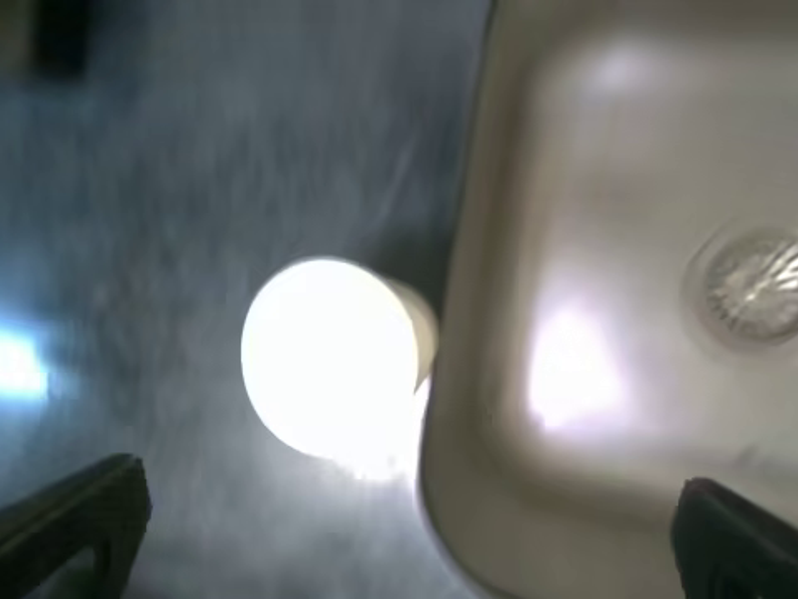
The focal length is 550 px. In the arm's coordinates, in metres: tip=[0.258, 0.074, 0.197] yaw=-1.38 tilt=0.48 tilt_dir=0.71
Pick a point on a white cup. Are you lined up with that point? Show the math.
White cup: at (333, 353)
Spot straight below the gripper: (504, 345)
Gap right in the picture: about -0.051 m
Gap up in the picture: about 0.008 m
Picture right, in the arm's axes = (cos(yaw), sin(yaw)) = (cos(-1.38), sin(-1.38)) = (0.190, -0.982)
Picture up, in the arm's axes = (-sin(yaw), cos(yaw)) = (0.982, 0.190)
Move = gap right * picture right + gap up * picture up = -0.051 * (0.190, -0.982) + 0.008 * (0.982, 0.190) = (-0.002, 0.052) m
New position = tip + move = (0.258, 0.074) + (-0.002, 0.052) = (0.256, 0.126) m
Distance to move = sqrt((-0.002)^2 + 0.052^2) = 0.052 m
Lined up (within 0.02 m)? 0.052 >= 0.02, so no
